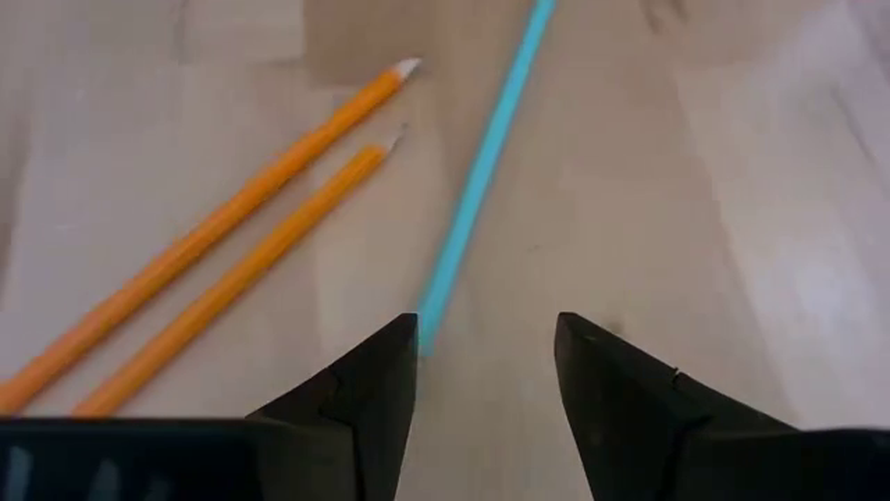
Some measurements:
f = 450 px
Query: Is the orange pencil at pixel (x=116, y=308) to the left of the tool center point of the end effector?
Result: yep
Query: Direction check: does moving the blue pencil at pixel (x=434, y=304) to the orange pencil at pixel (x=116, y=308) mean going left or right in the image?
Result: left
